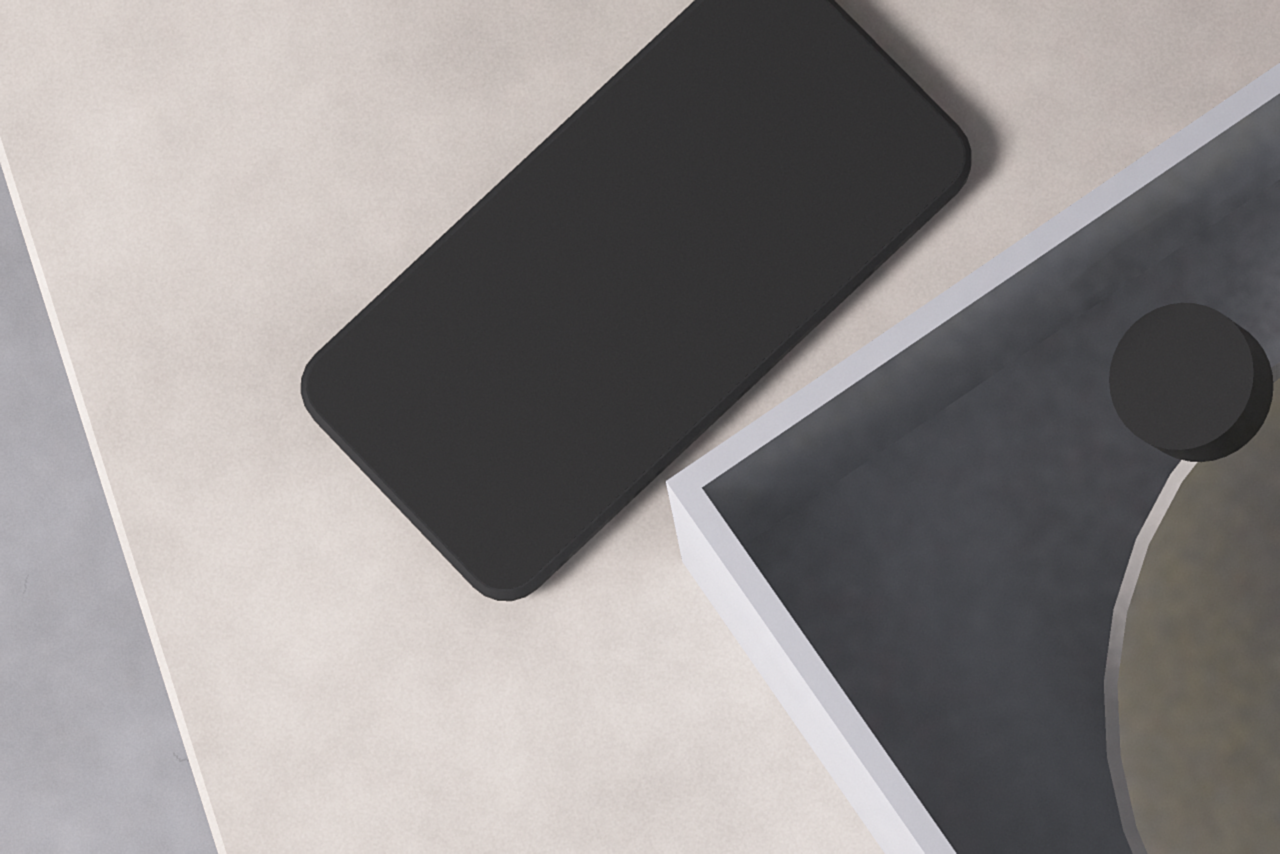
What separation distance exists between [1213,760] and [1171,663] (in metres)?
0.027

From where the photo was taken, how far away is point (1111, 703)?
3.811 ft

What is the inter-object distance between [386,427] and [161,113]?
0.096 m

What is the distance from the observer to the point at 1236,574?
120.7 cm

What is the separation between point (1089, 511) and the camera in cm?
123.6

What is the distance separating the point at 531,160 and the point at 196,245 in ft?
0.270

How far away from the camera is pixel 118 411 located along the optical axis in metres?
1.251

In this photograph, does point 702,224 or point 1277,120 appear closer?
point 1277,120

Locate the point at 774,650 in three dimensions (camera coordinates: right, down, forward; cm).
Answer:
(2.9, 4.8, 114.1)

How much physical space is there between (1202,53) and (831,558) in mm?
150

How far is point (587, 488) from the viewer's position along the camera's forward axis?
1.236 meters

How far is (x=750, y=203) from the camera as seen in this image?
49.04 inches

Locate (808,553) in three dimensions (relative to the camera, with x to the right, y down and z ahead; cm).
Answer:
(3.9, 3.0, 123.6)

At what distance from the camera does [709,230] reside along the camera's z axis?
1.245 meters

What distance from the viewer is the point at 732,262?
48.95 inches

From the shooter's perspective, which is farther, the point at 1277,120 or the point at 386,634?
the point at 386,634
